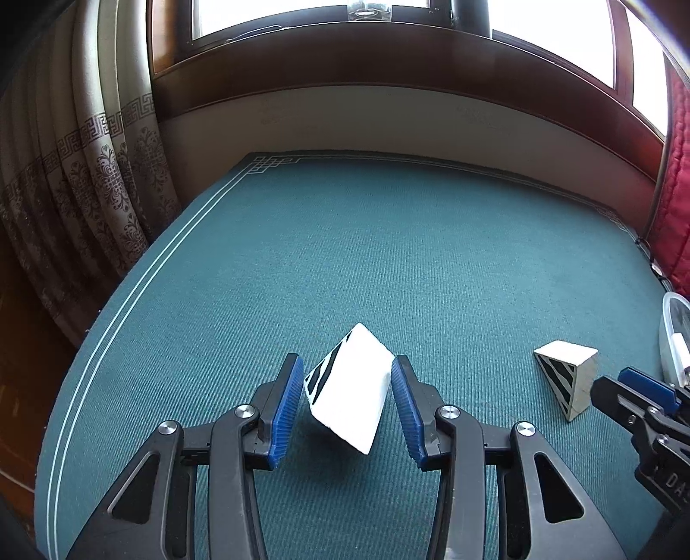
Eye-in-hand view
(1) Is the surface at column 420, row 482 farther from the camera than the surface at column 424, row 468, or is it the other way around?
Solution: The surface at column 420, row 482
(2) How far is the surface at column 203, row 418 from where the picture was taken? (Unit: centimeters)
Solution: ~12.4cm
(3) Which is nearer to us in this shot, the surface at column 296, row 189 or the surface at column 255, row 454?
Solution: The surface at column 255, row 454
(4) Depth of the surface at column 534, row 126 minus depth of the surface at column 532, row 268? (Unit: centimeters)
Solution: ~8.9cm
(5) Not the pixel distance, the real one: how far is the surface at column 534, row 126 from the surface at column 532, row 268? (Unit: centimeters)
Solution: ~30.2cm
